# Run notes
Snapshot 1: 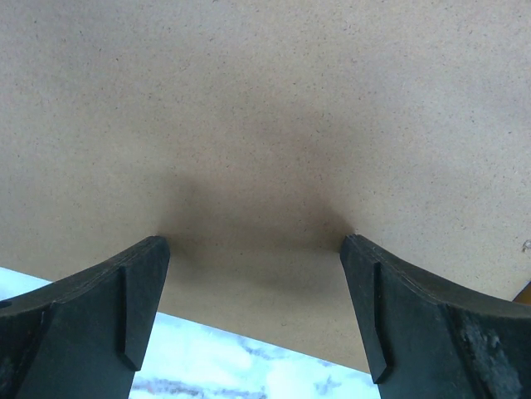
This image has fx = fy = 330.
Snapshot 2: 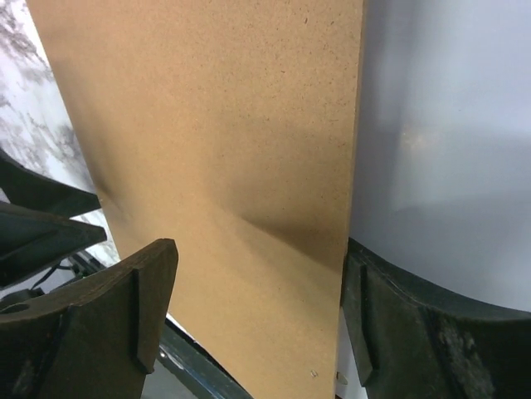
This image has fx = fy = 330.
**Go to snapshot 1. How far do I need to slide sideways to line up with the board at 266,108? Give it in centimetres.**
right by 0.6 cm

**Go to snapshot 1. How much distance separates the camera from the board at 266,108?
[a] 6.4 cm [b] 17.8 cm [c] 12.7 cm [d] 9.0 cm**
c

